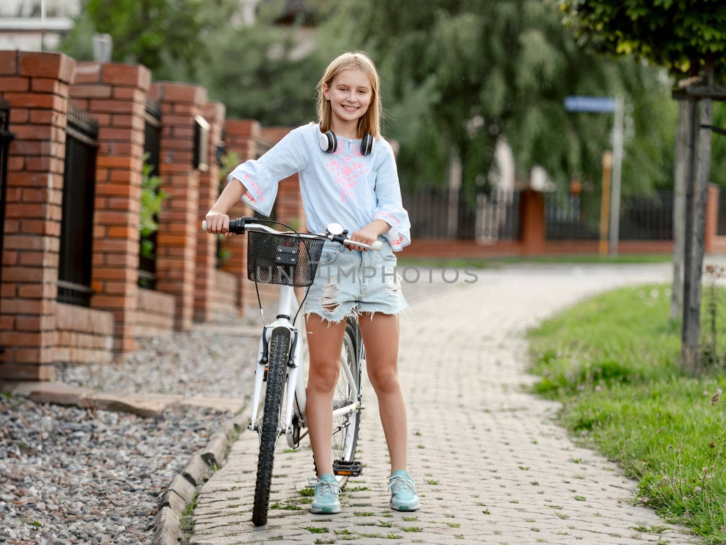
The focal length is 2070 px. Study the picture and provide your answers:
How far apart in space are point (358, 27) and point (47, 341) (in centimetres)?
3703

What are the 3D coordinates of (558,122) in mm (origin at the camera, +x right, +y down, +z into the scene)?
(4629, -3551, 48900)

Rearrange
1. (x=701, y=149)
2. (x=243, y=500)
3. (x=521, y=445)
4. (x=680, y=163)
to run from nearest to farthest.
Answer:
(x=243, y=500) → (x=521, y=445) → (x=701, y=149) → (x=680, y=163)

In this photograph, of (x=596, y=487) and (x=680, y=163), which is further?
(x=680, y=163)

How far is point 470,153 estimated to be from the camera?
2000 inches

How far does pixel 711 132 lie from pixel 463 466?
4580mm

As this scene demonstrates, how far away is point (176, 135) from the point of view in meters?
19.7

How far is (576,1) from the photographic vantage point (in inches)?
560

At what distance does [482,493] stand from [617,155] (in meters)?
40.3

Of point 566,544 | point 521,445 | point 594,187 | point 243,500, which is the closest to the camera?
point 566,544

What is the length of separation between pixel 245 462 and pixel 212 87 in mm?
36655

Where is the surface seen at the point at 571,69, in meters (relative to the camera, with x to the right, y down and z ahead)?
(5.02, -4.88, 49.84)

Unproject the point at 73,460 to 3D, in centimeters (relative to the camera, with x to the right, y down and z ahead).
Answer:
(-148, 96, 1060)

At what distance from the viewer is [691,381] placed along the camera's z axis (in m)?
13.1

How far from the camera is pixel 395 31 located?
166 ft

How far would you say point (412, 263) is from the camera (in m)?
46.5

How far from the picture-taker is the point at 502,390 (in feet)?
51.0

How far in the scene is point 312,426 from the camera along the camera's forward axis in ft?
27.8

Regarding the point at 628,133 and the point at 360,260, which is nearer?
the point at 360,260

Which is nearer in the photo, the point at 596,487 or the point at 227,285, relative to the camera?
the point at 596,487

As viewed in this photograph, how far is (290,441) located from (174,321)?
1162cm

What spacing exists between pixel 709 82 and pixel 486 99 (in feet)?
112

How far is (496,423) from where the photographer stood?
504 inches
